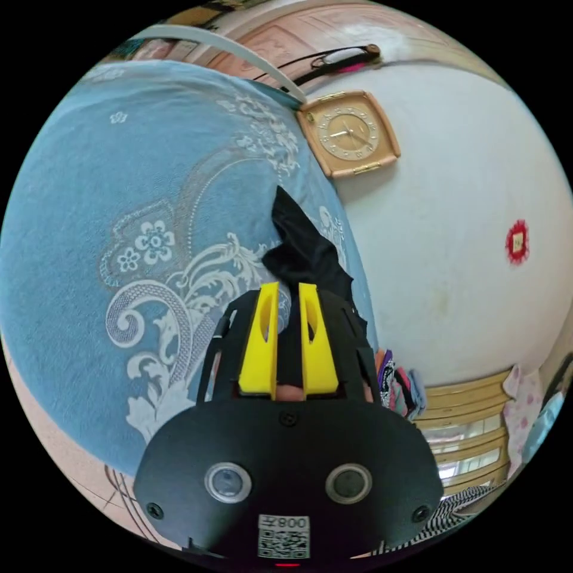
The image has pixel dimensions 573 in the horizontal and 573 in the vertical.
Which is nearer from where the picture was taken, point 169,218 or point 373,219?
point 169,218

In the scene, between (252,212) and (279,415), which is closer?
(279,415)

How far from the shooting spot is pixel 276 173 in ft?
1.423

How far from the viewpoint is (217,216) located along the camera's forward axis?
0.853 feet

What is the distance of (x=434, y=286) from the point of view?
108.9 cm

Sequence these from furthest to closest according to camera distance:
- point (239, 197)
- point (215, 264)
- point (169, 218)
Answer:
point (239, 197), point (215, 264), point (169, 218)

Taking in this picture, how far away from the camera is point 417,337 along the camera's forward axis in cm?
142.8

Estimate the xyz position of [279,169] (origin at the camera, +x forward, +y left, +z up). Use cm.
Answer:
(45.6, 2.8, 39.3)

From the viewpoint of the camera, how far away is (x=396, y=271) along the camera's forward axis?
1179mm

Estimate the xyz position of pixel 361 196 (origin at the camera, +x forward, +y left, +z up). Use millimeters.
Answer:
(982, -501, 650)

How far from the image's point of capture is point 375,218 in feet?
3.378

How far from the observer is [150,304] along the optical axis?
160 mm

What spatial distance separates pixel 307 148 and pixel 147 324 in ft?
3.361

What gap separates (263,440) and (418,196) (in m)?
1.358

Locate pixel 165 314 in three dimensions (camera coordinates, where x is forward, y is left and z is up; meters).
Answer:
(0.174, 0.152, -0.029)

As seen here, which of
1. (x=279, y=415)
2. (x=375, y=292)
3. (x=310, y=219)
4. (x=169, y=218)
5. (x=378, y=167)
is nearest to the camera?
(x=279, y=415)

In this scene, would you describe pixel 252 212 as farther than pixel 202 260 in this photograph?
Yes

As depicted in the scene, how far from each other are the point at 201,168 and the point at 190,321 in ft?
0.875

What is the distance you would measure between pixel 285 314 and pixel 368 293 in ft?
3.742

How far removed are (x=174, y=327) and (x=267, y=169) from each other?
0.459 metres

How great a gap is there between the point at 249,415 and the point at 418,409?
2.452m

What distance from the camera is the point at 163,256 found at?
181 millimetres

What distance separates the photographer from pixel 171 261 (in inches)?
7.47
